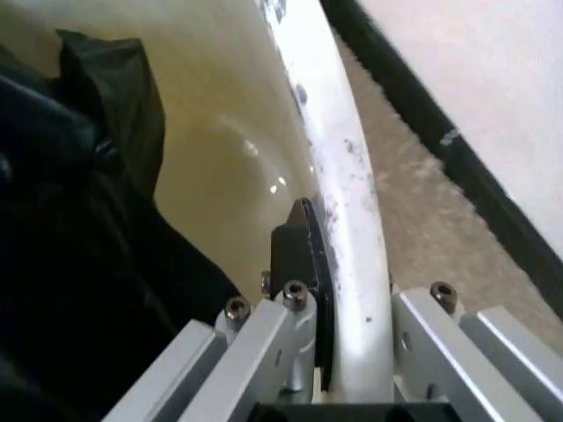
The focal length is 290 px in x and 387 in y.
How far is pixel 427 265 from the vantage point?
1.141 ft

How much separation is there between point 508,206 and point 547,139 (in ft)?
0.305

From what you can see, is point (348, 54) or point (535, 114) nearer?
point (535, 114)

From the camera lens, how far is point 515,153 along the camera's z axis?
262 millimetres

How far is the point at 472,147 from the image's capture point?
30.0 centimetres

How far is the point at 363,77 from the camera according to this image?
357 millimetres

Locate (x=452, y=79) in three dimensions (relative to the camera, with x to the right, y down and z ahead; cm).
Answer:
(16.7, -9.6, 27.0)

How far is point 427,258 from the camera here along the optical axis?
13.70 inches

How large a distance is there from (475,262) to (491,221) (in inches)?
1.63

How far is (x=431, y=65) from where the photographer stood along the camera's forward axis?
281 millimetres

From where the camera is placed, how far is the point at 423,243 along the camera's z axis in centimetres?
34.9

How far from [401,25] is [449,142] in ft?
0.370

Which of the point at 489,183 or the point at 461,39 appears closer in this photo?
the point at 461,39

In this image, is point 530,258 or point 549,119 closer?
point 549,119

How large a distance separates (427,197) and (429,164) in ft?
0.099

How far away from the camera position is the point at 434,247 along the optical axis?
34.8 centimetres

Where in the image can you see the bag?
(88, 255)

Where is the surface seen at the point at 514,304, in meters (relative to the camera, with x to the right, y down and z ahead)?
(0.287, 0.083, 0.342)
